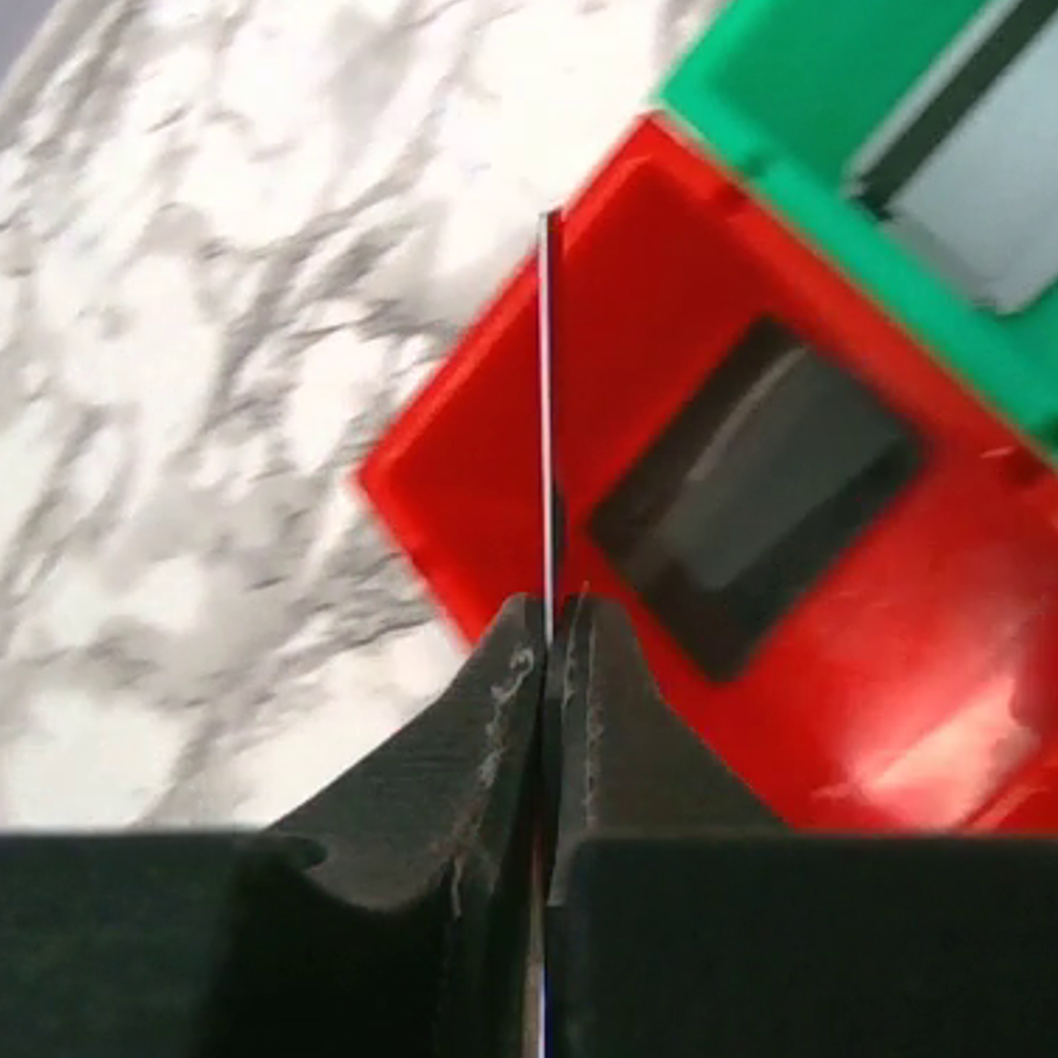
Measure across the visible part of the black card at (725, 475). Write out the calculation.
True size ≈ 6.1 cm
Edge pixels: (669, 425), (826, 565)
Size in the image = sqrt((826 - 669)^2 + (565 - 425)^2) = 210 px
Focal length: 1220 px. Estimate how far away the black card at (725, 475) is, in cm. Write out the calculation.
Depth = focal length * true size / size in the image = 1220 * 6.1 / 210 = 35.4 cm
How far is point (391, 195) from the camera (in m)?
0.426
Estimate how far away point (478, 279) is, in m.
0.400
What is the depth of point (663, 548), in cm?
34.5
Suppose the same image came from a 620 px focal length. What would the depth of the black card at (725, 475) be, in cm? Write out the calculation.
Depth = focal length * true size / size in the image = 620 * 6.1 / 210 = 18.0 cm
